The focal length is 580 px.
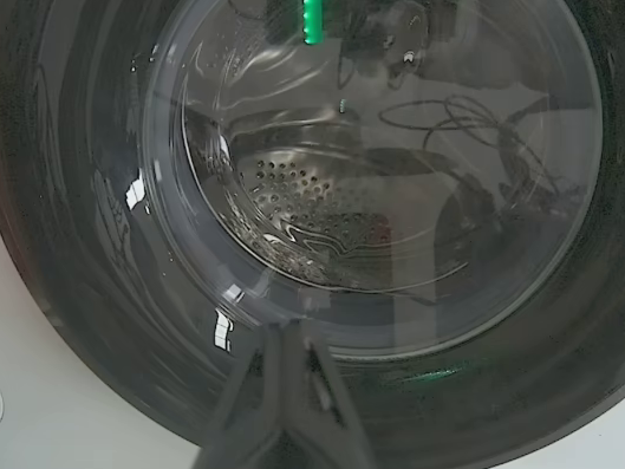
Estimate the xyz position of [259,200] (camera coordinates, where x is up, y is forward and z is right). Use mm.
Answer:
(23, 400, -37)

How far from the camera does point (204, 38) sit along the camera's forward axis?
0.351 meters

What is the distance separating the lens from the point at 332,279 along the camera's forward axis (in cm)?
41.3

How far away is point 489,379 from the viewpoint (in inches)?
15.07

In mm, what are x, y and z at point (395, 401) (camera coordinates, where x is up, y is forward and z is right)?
(-115, 396, 56)

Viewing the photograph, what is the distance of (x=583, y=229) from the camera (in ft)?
1.178

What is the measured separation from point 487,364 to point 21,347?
1.158 ft

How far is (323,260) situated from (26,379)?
0.880 feet

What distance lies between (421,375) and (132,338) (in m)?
0.198

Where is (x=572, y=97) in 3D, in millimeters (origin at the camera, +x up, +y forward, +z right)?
(80, 340, 151)

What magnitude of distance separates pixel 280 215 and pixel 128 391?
0.164 meters

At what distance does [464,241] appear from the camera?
386 millimetres

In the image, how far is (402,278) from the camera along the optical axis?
40.3cm

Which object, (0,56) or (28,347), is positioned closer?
(0,56)

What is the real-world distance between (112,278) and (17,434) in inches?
8.99

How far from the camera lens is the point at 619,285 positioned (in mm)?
349

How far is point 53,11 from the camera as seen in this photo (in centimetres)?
30.6

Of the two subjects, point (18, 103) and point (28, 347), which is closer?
point (18, 103)

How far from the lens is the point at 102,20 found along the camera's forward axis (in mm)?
313

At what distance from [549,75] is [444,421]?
0.751 feet

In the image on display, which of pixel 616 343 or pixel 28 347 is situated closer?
pixel 616 343
